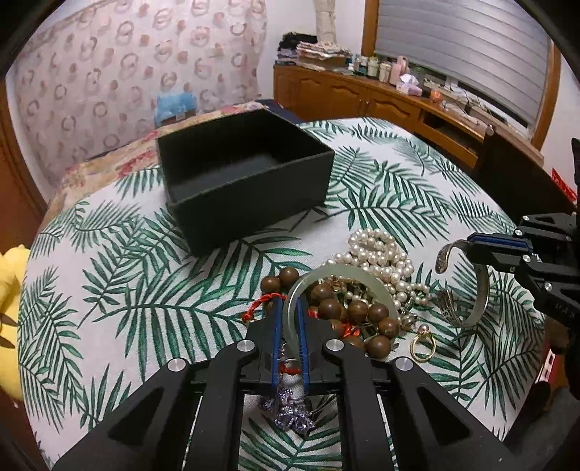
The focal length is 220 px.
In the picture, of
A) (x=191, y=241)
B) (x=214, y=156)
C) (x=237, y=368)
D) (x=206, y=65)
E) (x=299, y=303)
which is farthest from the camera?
(x=206, y=65)

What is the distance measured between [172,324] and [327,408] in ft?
0.372

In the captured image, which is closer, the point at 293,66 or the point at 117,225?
the point at 117,225

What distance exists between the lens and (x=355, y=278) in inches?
5.38

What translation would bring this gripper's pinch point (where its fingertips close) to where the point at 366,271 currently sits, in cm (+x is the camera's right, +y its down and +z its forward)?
(4.9, -1.9, 0.6)

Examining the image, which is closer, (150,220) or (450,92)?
(150,220)

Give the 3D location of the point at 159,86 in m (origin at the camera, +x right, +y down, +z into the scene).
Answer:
(-1.078, -1.324, 1.247)

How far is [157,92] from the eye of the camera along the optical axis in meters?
1.272

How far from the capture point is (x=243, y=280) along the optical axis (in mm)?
155

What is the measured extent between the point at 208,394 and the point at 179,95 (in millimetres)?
2092

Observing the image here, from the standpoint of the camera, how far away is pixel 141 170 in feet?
0.782

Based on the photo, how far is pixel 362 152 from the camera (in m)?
0.277

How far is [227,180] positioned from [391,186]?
0.184 m

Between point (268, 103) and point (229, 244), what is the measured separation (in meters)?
1.413

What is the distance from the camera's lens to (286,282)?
14.5cm

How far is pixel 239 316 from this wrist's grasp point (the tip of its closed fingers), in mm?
36

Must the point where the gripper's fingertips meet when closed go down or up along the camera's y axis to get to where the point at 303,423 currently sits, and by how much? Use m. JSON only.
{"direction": "down", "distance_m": 0.060}

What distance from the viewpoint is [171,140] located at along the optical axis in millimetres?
187

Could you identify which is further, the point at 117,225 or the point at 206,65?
the point at 206,65

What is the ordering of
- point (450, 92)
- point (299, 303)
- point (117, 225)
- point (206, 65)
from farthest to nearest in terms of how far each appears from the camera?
point (206, 65) > point (450, 92) > point (117, 225) > point (299, 303)

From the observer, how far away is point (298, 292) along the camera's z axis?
127 mm

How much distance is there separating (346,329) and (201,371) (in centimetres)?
8.6

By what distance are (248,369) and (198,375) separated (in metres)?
0.019

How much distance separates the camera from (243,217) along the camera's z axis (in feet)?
0.522

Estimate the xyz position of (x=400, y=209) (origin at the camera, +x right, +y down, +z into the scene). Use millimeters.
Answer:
(115, -39, 209)

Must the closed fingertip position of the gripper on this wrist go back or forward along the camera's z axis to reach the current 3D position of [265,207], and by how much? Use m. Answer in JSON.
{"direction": "forward", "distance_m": 0.034}

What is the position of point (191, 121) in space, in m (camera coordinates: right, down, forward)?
(-0.574, -0.738, 1.068)
